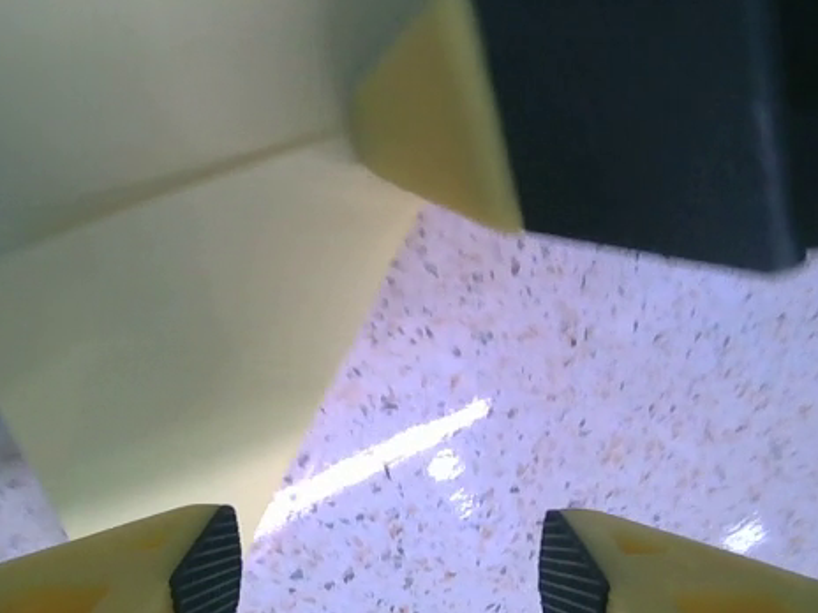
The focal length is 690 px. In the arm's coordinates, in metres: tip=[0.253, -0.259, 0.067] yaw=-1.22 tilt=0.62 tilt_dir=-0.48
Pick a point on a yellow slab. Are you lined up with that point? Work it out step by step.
Yellow slab: pixel (85, 34)
Where the gripper would land if lowered straight down: (262, 433)
Offset right in the picture ≈ -0.032 m
Offset up in the picture ≈ 0.078 m
Picture right, in the arm's axes = (cos(yaw), sin(yaw)) = (cos(-1.22), sin(-1.22)) = (0.344, -0.939)
Picture up, in the arm's axes = (-sin(yaw), cos(yaw)) = (0.939, 0.344)
Move = offset right · picture right + offset up · picture up = -0.032 · (0.344, -0.939) + 0.078 · (0.939, 0.344) = (0.062, 0.057) m
Target = tip + move = (0.253, -0.259) + (0.062, 0.057) = (0.315, -0.202) m
Length of the move = √(0.062² + 0.057²) = 0.084 m
Lined up (within 0.02 m)? 0.084 ≥ 0.02, so no
